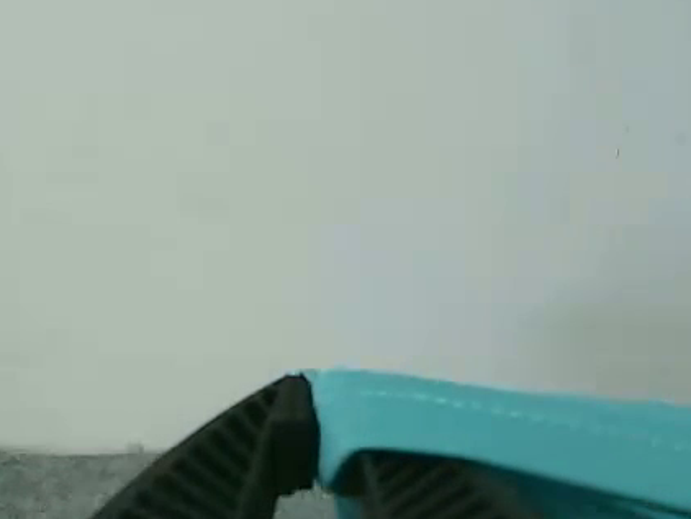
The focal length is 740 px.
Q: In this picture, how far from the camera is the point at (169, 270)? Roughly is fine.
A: 42 cm.
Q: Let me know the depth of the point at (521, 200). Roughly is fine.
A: 37 cm.
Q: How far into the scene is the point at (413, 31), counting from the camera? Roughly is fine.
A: 34 cm.
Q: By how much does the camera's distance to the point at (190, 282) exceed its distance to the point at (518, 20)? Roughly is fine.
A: 10 cm.
